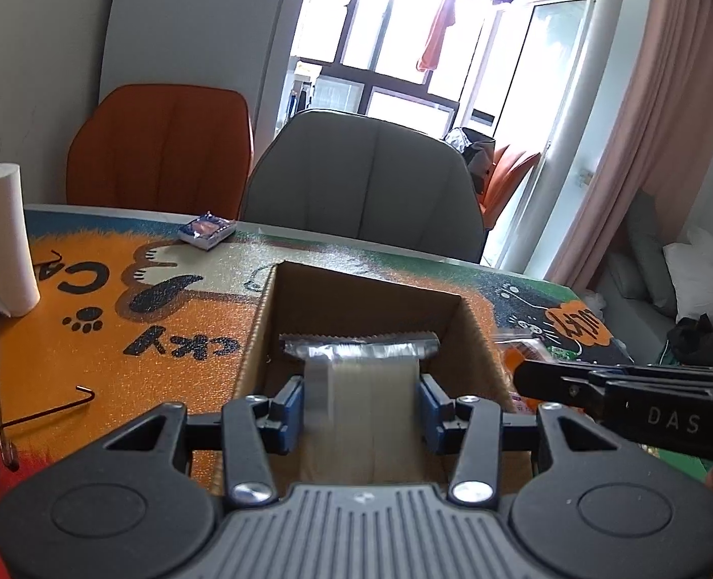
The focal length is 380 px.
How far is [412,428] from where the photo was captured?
12.5cm

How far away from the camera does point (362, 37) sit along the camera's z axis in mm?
2625

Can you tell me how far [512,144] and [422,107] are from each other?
4.234 feet

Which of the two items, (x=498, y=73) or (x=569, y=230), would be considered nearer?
(x=569, y=230)

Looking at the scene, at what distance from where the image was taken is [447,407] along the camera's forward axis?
0.109 m

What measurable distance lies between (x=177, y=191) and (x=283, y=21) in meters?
0.487

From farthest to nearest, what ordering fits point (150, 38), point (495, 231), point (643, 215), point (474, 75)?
1. point (474, 75)
2. point (495, 231)
3. point (643, 215)
4. point (150, 38)

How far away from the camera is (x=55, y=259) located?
35.4cm

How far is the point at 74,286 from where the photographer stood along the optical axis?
13.01 inches

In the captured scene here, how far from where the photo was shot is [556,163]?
171.0 centimetres

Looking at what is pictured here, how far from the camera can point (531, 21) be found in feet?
6.282

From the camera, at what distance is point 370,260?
1.775 ft

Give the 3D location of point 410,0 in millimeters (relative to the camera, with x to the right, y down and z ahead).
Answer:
(438, -2402, 2437)

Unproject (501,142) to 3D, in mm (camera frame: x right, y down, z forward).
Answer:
(934, -956, 2193)

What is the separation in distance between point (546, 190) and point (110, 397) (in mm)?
2056

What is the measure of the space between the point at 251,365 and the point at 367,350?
81 mm

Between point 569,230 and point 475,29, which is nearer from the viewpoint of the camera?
point 569,230

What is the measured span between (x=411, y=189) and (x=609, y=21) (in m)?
1.742

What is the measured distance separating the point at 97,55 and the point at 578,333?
1267 millimetres

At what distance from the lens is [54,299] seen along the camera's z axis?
304 mm

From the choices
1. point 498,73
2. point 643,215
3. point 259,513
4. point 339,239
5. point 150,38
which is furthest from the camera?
point 498,73

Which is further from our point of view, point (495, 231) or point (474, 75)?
point (474, 75)

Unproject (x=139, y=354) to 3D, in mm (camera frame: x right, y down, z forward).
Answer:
(-191, 56, 290)
